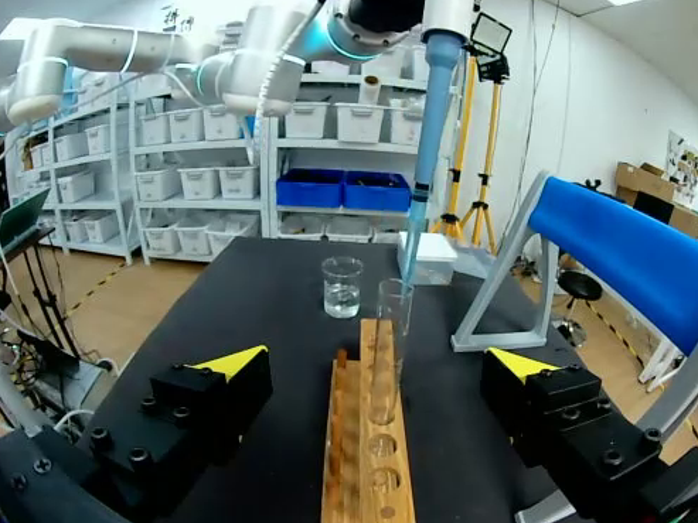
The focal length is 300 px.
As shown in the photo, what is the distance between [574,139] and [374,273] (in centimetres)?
275.1

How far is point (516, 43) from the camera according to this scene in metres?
1.72

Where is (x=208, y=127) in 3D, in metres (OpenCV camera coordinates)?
(-0.932, -0.847, 1.650)

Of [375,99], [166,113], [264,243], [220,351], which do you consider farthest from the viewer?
[166,113]

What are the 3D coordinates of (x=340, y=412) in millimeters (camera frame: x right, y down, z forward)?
(-12, 161, 290)

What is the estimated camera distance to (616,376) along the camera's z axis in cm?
111.2

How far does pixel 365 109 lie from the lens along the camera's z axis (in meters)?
1.54

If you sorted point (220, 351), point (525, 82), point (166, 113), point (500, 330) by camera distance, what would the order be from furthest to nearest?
point (525, 82) > point (166, 113) > point (500, 330) > point (220, 351)

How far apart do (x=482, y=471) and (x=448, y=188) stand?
1887 mm

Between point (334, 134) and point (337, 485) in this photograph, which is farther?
point (334, 134)

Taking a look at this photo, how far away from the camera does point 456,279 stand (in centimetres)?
60.7

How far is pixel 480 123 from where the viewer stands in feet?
6.70

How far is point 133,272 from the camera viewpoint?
6.616 ft

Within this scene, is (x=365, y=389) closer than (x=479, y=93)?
Yes

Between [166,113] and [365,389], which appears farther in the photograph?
[166,113]

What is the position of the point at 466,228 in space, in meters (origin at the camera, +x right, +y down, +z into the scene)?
(0.988, -0.278, 2.374)

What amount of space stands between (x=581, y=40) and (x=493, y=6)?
101.7cm

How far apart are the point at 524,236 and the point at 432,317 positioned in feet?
0.71

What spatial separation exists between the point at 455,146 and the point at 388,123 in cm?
44.6

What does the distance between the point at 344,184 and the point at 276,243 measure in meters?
1.11

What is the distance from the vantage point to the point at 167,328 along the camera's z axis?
41.4 centimetres

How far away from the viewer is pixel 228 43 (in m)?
1.48

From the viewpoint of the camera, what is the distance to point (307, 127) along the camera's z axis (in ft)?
5.61
